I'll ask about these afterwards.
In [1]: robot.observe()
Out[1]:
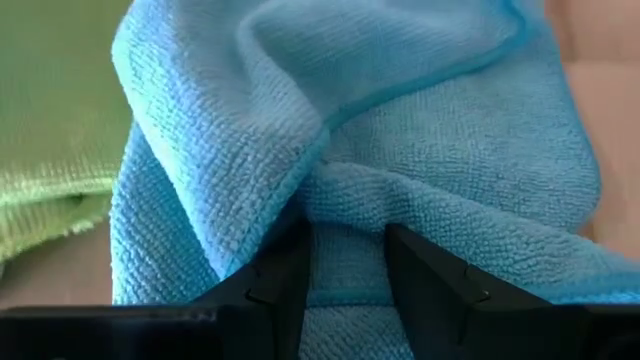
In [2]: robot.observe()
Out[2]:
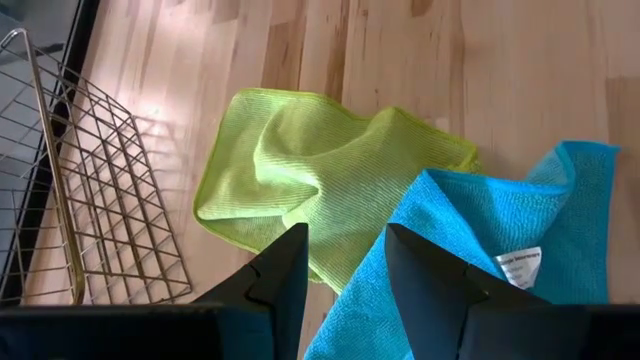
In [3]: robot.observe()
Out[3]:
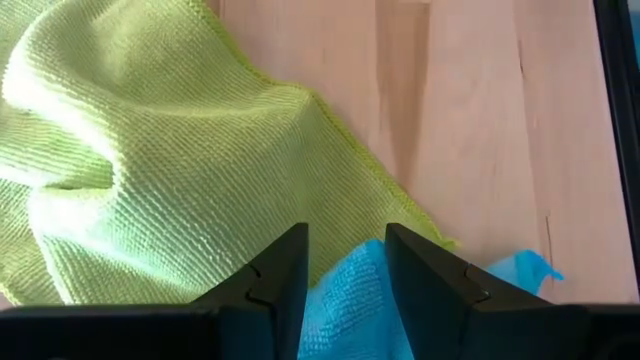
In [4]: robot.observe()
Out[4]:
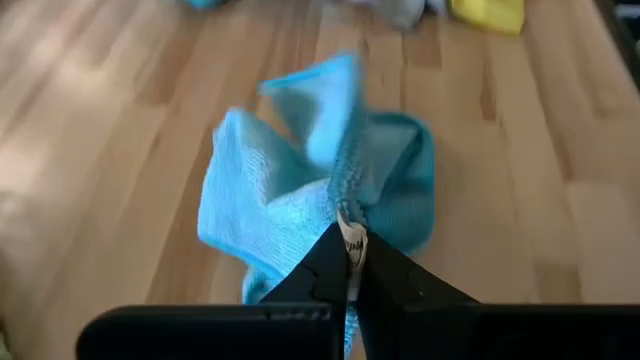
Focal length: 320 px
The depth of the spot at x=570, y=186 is 0.260 metres.
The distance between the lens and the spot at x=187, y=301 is 0.221 metres.
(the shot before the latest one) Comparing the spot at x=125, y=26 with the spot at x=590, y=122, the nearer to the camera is the spot at x=125, y=26.
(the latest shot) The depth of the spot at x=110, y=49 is 0.352 metres.
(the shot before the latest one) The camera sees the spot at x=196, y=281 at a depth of 0.119 metres.
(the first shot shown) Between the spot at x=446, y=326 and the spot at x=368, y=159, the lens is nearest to the spot at x=446, y=326.
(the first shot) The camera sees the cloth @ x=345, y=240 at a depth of 0.104 metres.
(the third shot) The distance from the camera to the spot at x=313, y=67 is 0.167 metres.
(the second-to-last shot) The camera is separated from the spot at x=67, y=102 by 0.116 metres.
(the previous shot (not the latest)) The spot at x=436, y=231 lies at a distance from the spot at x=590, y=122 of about 0.112 metres.
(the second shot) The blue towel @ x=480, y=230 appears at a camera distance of 0.180 metres.
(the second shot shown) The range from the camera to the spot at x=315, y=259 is 0.239 metres.
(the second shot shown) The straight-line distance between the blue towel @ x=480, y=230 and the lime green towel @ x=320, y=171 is 0.115 metres.
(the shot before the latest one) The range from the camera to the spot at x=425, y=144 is 0.166 metres.
